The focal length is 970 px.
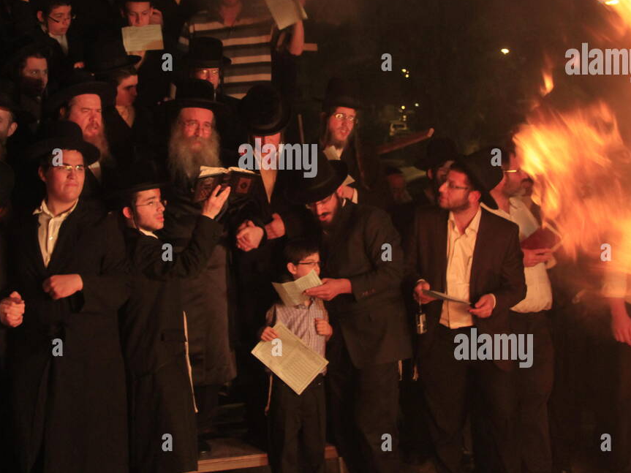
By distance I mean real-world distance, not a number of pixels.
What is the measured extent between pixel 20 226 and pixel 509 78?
20.2 ft

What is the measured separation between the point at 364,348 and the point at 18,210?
2406 mm

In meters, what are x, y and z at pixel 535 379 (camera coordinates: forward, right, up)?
(6.87, 1.52, -0.99)

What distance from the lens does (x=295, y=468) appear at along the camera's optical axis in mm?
6253

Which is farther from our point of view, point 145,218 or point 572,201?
point 572,201

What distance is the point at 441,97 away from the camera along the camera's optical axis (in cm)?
1070

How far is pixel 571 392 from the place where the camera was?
23.9ft

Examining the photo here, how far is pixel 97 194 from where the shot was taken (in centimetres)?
624

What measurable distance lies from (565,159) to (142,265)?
12.2 ft

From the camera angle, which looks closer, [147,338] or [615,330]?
[147,338]

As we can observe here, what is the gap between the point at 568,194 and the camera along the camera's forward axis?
25.0 feet

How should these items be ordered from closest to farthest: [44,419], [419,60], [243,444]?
[44,419] < [243,444] < [419,60]

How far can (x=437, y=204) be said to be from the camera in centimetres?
703

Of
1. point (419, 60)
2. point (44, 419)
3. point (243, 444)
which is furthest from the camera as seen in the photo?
point (419, 60)

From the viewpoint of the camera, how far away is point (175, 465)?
19.0 feet

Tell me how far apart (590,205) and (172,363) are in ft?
11.4

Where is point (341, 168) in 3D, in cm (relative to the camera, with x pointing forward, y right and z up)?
(676, 18, 47)

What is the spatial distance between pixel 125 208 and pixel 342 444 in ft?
7.07

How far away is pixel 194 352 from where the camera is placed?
20.5ft

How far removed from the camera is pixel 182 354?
5.95 m

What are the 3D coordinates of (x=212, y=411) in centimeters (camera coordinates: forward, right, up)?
(653, -69, -116)

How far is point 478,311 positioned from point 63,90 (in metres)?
3.13
